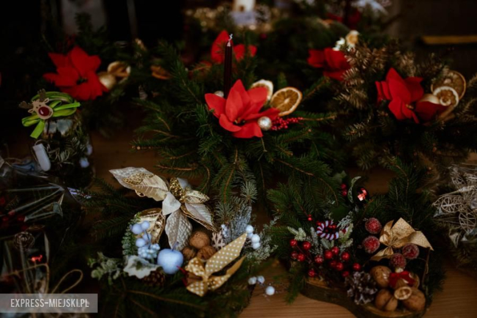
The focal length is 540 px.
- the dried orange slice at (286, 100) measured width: 0.060 m.
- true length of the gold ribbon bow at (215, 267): 0.136 m.
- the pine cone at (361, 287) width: 0.054 m.
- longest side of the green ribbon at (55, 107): 0.114 m.
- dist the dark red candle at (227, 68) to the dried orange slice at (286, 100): 0.213 m.
